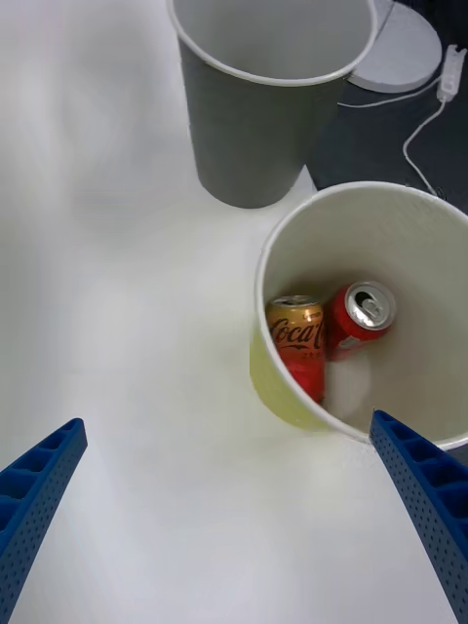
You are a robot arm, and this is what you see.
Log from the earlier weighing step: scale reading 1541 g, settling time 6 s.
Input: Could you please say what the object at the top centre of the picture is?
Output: It is a grey, tapered, open-topped container, like a bin or a cup.
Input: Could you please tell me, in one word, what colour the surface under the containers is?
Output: White
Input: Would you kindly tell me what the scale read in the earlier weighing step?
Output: 1541 g
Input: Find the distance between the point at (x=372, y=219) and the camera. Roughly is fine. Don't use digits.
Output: thirty-three centimetres
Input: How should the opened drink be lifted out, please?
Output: Grip gently and keep it upright.
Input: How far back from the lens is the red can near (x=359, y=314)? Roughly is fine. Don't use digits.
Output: thirty-eight centimetres
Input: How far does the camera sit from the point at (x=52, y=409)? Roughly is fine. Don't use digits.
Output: forty-five centimetres
